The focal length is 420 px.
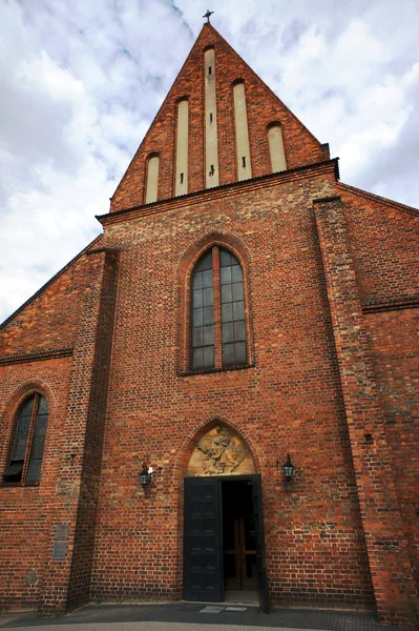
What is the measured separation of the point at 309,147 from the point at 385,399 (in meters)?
6.67

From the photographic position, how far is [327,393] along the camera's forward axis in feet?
27.0

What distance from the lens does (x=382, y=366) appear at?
802cm

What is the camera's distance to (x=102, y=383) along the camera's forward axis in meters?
9.89

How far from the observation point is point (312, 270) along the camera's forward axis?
30.9 feet

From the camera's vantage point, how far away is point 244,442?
860 centimetres

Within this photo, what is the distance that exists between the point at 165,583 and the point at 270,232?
25.2 feet

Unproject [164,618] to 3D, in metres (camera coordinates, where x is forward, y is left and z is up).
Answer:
(6.83, 0.73, -4.88)

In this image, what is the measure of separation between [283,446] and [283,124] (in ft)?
27.6

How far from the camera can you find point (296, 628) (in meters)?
6.04

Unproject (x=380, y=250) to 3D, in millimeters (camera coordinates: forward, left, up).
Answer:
(9109, -3676, 1387)

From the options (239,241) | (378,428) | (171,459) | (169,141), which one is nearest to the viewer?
(378,428)

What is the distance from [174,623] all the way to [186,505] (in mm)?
2107

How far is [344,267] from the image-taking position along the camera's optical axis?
8.68m

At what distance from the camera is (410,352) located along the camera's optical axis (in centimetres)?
798

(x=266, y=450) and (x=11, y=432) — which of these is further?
(x=11, y=432)

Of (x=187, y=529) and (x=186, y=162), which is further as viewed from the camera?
(x=186, y=162)

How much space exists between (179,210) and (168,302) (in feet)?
8.97

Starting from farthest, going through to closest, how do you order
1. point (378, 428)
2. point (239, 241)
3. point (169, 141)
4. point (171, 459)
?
point (169, 141)
point (239, 241)
point (171, 459)
point (378, 428)

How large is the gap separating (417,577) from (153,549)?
4637 mm

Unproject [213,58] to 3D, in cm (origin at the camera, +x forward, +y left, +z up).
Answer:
(1362, -13, 825)

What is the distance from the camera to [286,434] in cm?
819
